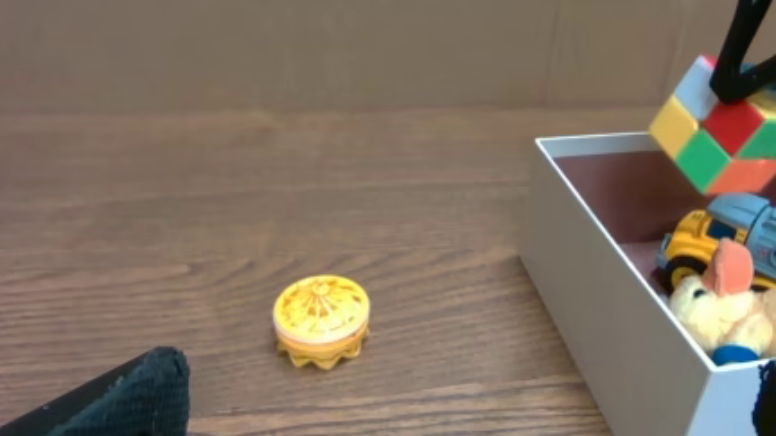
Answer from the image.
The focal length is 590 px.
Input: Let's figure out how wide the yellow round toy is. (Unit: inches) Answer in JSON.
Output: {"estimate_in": 1.9}
